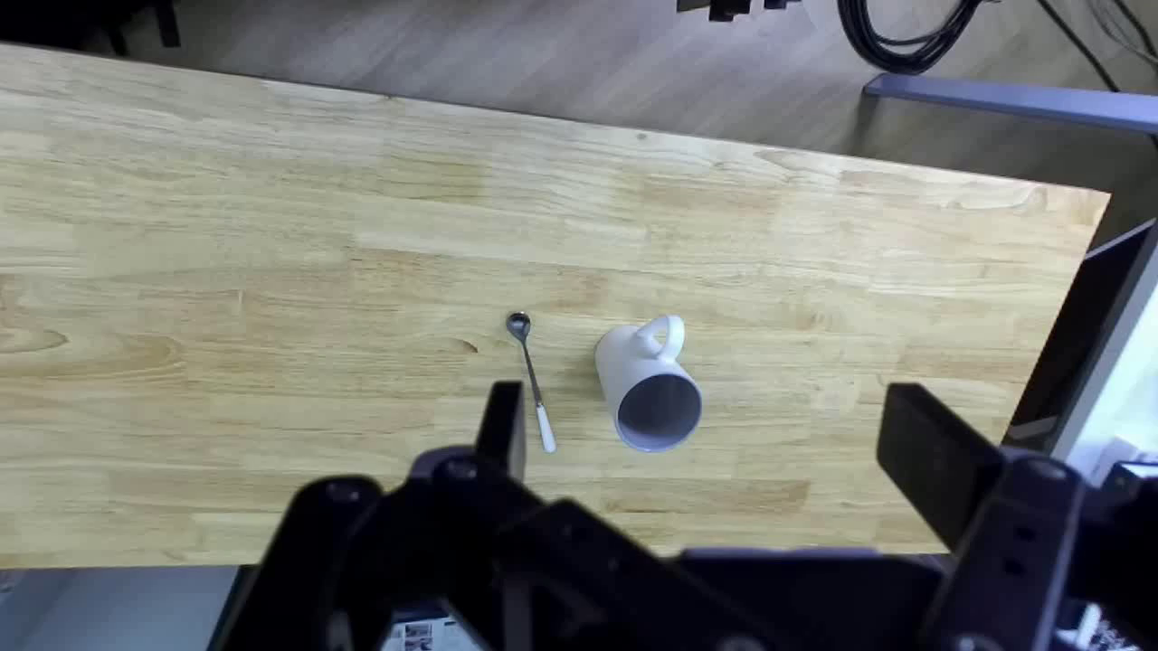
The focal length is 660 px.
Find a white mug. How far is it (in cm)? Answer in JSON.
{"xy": [653, 396], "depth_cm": 66.5}
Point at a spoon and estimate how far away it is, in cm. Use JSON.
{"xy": [517, 322], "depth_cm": 67.3}
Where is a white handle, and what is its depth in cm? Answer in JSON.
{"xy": [540, 410], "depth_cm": 72.2}
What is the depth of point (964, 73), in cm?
138.8
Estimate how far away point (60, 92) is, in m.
0.530
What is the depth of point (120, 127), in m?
0.547
